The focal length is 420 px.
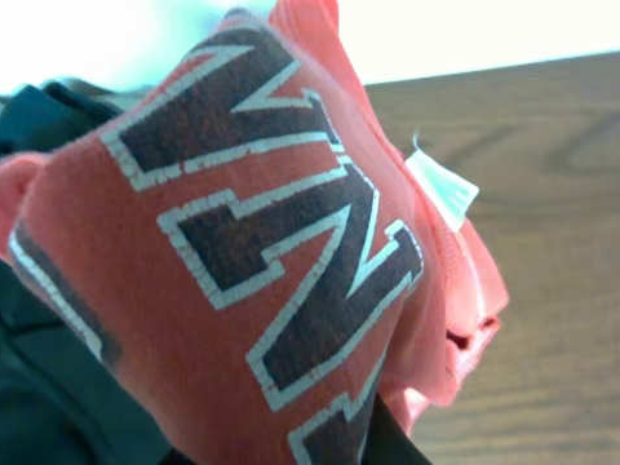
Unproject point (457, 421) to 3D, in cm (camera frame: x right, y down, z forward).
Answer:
(10.9, 14.0, 31.2)

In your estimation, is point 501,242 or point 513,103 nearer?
point 501,242

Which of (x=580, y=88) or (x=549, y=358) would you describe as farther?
(x=580, y=88)

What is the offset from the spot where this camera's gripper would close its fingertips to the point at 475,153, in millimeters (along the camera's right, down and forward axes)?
(151, -104, 281)

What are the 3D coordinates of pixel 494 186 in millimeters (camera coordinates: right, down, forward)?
(159, -40, 368)

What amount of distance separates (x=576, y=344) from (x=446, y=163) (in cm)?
17.8

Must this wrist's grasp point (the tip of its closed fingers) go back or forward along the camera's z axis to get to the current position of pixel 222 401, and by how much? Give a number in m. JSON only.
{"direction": "back", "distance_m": 0.036}

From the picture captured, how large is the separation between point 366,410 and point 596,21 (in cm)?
43.1

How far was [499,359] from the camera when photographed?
328 mm

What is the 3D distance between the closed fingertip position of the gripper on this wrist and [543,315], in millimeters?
312

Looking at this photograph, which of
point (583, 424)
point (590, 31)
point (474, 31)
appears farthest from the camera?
point (590, 31)

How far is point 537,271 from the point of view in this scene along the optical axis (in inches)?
13.77

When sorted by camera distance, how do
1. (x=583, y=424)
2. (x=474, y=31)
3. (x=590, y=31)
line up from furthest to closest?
(x=590, y=31) > (x=474, y=31) > (x=583, y=424)

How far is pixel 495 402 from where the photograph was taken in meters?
0.318

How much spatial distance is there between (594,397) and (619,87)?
0.938ft

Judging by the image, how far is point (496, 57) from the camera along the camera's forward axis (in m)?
0.387

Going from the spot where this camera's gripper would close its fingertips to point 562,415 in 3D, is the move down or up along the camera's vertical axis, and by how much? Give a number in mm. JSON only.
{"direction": "down", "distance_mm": 104}

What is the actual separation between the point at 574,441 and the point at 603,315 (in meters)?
0.101

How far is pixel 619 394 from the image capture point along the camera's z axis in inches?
12.88

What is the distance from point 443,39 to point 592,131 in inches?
6.60

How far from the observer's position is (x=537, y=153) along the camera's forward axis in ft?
1.248

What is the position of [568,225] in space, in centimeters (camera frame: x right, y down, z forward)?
(22.0, -0.6, 36.3)

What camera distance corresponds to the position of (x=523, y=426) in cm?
31.5

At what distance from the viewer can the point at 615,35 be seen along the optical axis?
0.390 m

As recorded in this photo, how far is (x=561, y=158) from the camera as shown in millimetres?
381

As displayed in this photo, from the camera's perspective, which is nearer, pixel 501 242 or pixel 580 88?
pixel 501 242

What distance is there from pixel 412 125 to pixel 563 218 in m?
0.151
